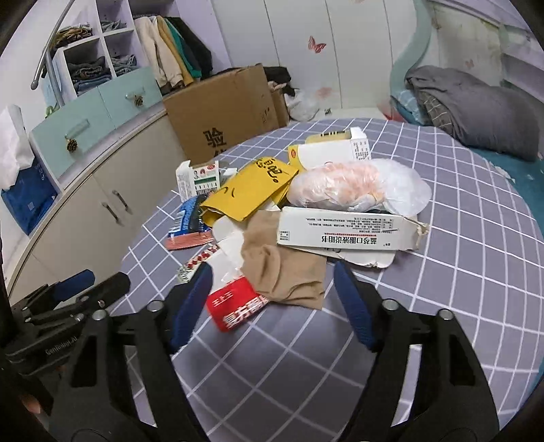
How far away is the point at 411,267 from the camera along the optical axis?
0.456 feet

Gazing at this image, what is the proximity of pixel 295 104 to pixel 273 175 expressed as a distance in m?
1.175

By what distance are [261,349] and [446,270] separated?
0.159 m

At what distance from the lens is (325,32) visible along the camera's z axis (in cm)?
97.2

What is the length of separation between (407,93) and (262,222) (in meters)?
1.421

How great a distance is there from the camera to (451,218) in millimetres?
156

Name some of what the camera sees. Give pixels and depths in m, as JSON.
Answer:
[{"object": "tan stocking", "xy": [282, 272], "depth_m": 0.150}, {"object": "long white box", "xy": [346, 231], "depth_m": 0.143}, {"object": "red-and-white packet", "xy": [235, 306], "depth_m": 0.139}, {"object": "yellow envelope", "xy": [251, 190], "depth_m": 0.186}]

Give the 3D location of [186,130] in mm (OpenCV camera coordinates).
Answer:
(-429, -389, 922)

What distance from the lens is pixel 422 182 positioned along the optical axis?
15.1 centimetres

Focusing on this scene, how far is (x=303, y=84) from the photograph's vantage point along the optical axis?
128.0 cm

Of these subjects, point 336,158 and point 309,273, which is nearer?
point 309,273

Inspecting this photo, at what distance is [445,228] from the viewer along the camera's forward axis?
0.151m

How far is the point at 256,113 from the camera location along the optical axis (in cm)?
83.4

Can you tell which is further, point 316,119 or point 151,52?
point 316,119

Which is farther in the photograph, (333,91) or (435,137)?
(333,91)

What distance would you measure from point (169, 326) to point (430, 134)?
418 millimetres

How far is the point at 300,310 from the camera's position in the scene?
5.55 inches

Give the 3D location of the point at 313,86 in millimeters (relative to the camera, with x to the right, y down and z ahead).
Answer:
(285, -861, 1281)
